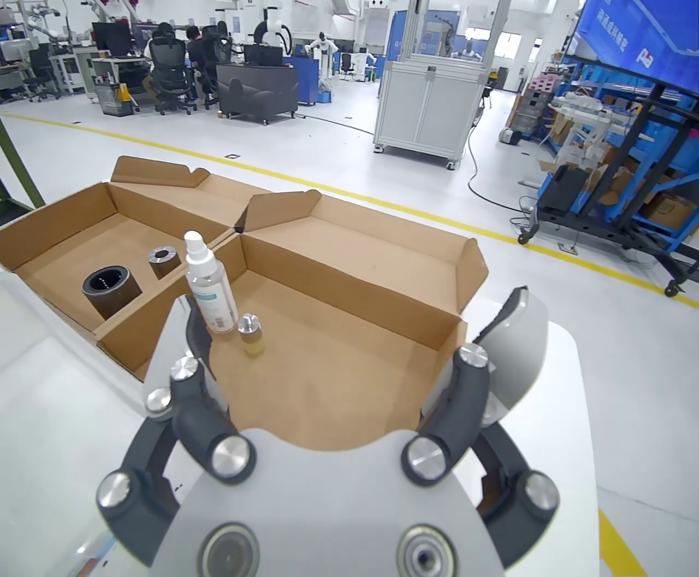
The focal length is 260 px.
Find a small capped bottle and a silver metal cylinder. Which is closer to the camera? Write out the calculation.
Small capped bottle: at (252, 335), depth ≈ 30.0 cm
Silver metal cylinder: at (163, 262), depth ≈ 35.2 cm
Depths: 30.0 < 35.2
Answer: small capped bottle
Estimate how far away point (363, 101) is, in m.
5.64
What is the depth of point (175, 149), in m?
2.52
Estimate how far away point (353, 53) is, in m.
6.45
